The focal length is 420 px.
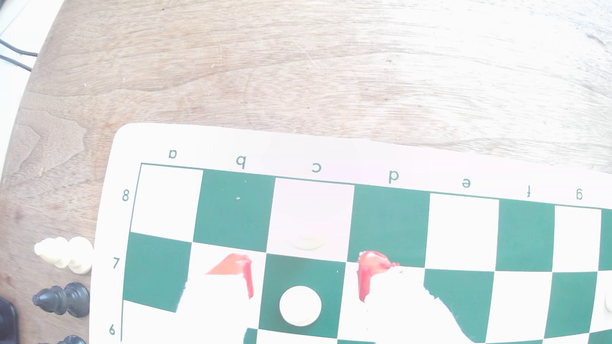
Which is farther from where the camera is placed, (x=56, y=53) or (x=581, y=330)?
(x=56, y=53)

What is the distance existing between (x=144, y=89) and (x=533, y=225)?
22.6 centimetres

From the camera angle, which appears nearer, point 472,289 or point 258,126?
point 472,289

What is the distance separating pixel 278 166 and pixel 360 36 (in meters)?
0.086

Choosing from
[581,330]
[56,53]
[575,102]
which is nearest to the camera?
[581,330]

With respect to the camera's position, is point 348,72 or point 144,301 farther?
point 348,72

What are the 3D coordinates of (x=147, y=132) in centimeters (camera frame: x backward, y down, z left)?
(-21.2, -2.2, 8.6)

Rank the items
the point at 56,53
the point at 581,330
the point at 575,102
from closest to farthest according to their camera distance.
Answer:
the point at 581,330 < the point at 575,102 < the point at 56,53

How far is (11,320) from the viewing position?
18.5 cm

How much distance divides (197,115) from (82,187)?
82 mm

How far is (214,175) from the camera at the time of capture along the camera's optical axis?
0.204m

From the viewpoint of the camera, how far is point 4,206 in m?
0.210

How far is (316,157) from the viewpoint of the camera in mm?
203

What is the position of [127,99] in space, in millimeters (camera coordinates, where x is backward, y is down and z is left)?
(-220, -43, 104)

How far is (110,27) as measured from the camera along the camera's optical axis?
0.235 meters

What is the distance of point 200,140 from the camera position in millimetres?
209

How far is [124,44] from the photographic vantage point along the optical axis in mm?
230

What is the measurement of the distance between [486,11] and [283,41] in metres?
0.128

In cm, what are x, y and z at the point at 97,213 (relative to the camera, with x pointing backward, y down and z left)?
(-20.4, 2.2, 11.6)

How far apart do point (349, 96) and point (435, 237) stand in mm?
83

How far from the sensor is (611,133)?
0.646 feet

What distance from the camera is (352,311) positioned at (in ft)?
0.603

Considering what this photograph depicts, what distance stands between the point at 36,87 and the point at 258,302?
215 mm
